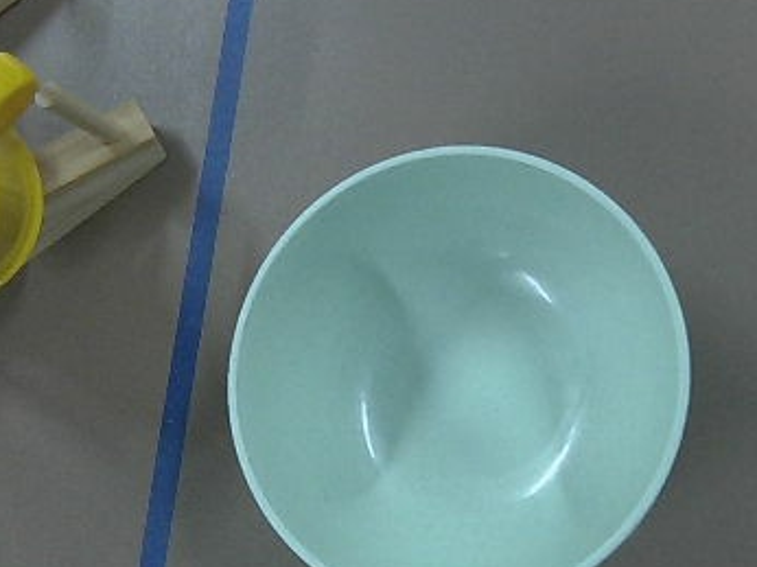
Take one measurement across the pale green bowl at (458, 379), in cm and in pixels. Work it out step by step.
Actual size ≈ 13.3 cm
Edges: (230, 380), (688, 380)
Size in the image = 688 - 230 = 458 px
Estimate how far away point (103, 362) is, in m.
0.380
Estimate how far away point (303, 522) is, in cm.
30.0
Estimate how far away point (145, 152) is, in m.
0.377
